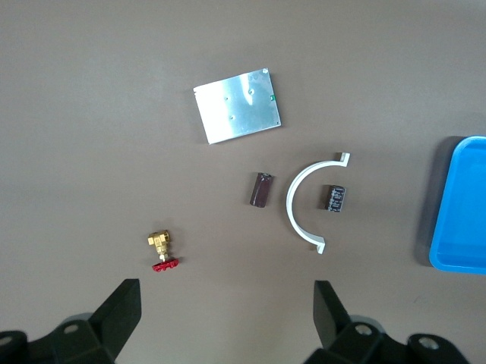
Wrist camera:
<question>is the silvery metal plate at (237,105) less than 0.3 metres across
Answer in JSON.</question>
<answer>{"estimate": true}</answer>
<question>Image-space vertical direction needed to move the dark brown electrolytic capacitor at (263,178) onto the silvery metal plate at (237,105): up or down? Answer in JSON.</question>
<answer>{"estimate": "up"}</answer>
